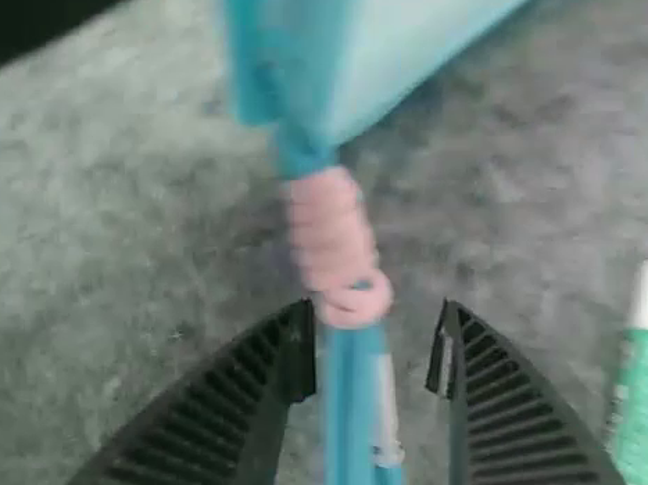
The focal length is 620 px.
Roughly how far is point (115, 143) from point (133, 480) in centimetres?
12.6

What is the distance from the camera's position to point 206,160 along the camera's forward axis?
0.630ft

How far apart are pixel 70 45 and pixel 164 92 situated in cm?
3.2

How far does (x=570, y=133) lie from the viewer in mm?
204

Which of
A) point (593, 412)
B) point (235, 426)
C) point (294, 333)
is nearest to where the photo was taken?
point (235, 426)

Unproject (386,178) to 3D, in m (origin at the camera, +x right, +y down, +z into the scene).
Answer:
(0.020, -0.020, 0.195)

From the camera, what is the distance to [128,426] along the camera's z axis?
0.314ft

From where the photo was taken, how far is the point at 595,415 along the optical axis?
0.605 feet

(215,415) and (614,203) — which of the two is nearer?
(215,415)

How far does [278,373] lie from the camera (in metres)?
0.115

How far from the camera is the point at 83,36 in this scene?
0.198m

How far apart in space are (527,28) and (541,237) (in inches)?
2.96

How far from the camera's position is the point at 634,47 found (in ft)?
0.703

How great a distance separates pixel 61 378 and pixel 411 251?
104 millimetres

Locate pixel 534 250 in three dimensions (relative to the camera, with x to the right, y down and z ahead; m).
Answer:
(0.067, 0.002, 0.194)

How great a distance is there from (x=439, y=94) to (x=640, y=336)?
0.318 feet

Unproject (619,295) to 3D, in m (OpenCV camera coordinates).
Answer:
(0.093, 0.017, 0.193)

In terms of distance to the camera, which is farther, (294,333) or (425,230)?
(425,230)

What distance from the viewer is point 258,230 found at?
188 mm

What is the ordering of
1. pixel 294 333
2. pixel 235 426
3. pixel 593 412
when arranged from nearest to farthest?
pixel 235 426, pixel 294 333, pixel 593 412

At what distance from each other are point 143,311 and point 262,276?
3.4 cm

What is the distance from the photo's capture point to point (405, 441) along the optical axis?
178mm

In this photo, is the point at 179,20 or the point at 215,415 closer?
the point at 215,415
